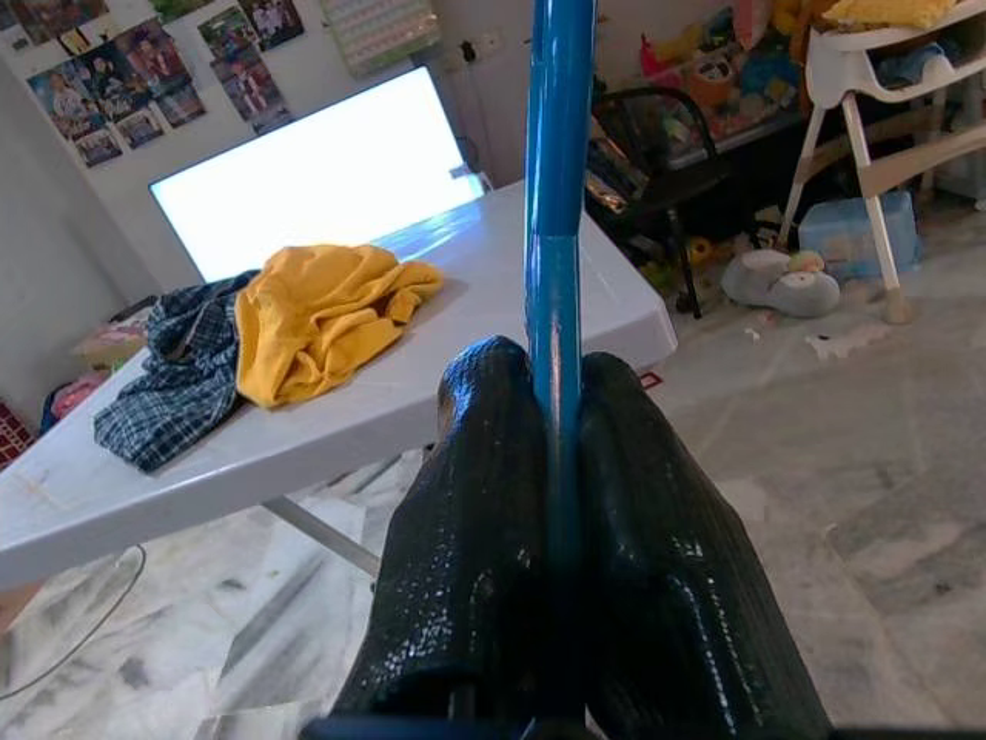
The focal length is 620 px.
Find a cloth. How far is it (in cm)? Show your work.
Position in the image: (324, 307)
Edge pixels: (238, 327), (406, 323)
Apparent size = √((406 − 238)² + (327 − 323)²) = 168 px
Real size ≈ 16.5 cm
Depth = focal length × real size ÷ apparent size = 620 × 16.5 ÷ 168 = 60.9 cm
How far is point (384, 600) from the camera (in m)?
0.066
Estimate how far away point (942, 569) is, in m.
1.006
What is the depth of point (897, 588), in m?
1.007
